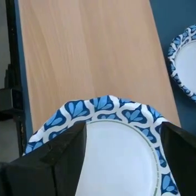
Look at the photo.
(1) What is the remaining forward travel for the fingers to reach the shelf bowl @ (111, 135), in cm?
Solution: The forward distance from the fingertips along the tool axis to the shelf bowl @ (111, 135) is 9 centimeters.
